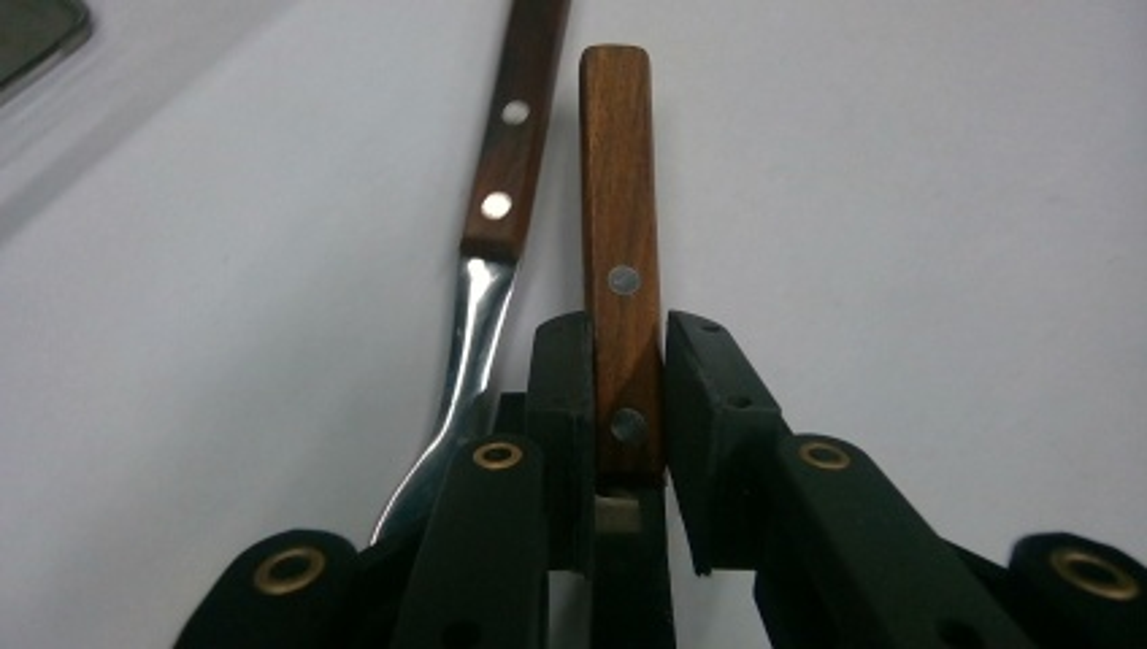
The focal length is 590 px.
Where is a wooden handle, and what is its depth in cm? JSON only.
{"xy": [499, 209], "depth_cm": 12.5}
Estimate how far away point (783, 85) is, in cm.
15.9
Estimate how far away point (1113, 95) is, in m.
0.165
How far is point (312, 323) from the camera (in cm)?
12.1
